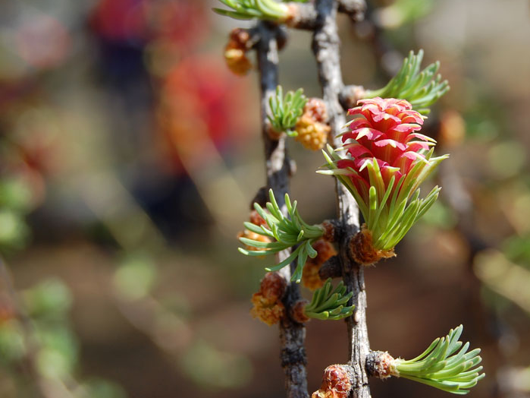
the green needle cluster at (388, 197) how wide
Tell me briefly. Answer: Approximately 0.017 m.
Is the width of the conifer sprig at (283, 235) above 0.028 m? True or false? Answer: false
